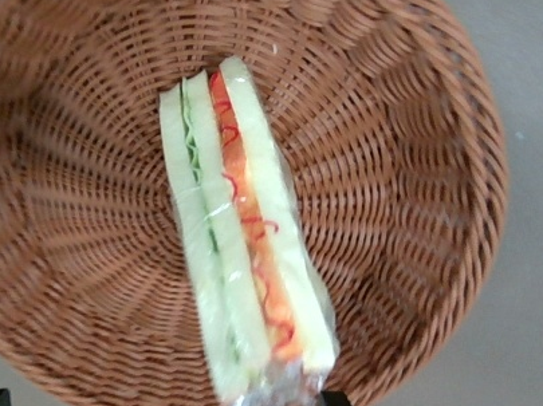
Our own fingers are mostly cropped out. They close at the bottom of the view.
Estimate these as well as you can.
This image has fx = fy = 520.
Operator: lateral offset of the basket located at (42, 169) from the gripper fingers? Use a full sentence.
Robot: The lateral shift required before the jaws line up with the basket located at (42, 169) is 8.3 centimetres left.
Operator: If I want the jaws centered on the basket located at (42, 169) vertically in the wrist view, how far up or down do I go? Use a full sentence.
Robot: For the arm to point straight at the basket located at (42, 169), its up/down shift in the gripper's own frame is 6.4 centimetres up.
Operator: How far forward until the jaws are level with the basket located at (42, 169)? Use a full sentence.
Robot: Along where the gripper points, the separation between its tips and the basket located at (42, 169) is 15.0 centimetres.
